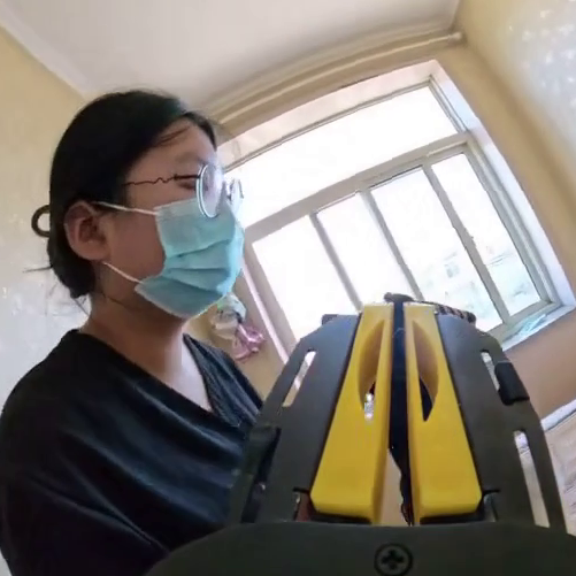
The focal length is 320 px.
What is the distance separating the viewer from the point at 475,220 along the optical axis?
6.099 ft

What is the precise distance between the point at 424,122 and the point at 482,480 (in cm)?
253.4

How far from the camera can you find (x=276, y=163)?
227.7cm

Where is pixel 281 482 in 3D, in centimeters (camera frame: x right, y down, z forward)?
(-0.4, 4.1, 6.2)

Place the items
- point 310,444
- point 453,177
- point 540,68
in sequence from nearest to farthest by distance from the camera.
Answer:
point 310,444 < point 540,68 < point 453,177

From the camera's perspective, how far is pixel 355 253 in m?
2.019

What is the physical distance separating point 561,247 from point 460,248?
663mm

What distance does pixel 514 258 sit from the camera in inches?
68.85

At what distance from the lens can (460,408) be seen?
67 millimetres

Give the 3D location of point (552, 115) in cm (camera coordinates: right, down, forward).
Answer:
(149.9, -112.6, 134.6)

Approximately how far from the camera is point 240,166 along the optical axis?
2.352 m

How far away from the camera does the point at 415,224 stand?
195.2cm

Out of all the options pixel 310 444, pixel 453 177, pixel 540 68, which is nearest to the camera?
pixel 310 444

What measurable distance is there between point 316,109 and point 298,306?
1.379 m

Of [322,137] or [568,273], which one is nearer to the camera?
[568,273]

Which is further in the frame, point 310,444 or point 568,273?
point 568,273

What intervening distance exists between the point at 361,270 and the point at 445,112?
1.391m

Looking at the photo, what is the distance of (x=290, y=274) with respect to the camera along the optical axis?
211.1 centimetres

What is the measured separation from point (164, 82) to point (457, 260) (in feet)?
7.337

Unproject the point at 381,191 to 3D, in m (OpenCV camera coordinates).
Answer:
(0.593, -0.655, 2.044)

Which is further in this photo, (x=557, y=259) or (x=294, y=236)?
(x=294, y=236)

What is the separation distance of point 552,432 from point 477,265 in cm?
117.9

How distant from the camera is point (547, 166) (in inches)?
60.85
